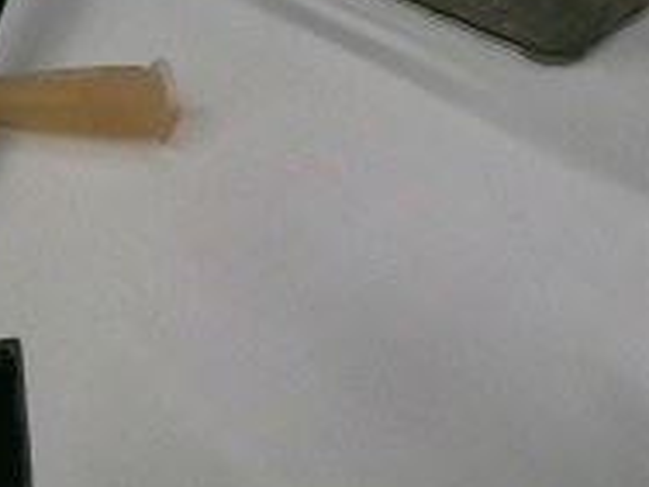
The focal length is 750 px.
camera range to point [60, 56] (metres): 0.25
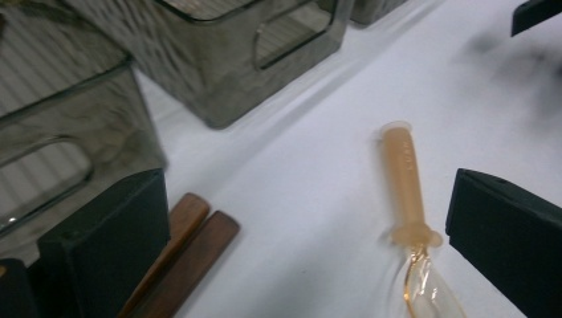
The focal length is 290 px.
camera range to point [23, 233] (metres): 0.12
